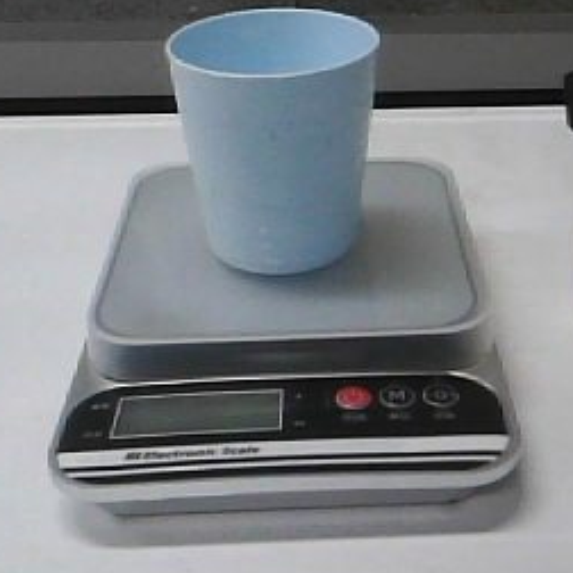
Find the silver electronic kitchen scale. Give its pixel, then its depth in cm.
(201, 380), 37.6 cm
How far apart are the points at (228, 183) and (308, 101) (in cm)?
4.4
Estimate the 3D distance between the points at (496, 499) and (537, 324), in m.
0.11
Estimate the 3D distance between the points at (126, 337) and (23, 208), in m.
0.20
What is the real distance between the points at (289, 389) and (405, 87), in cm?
33.5
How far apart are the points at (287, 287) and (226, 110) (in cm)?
7.2
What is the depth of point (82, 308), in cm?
46.0
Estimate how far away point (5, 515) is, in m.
0.35
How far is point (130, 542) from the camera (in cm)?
33.7
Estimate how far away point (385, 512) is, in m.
0.35
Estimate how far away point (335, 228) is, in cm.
40.4
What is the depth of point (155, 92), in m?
0.67
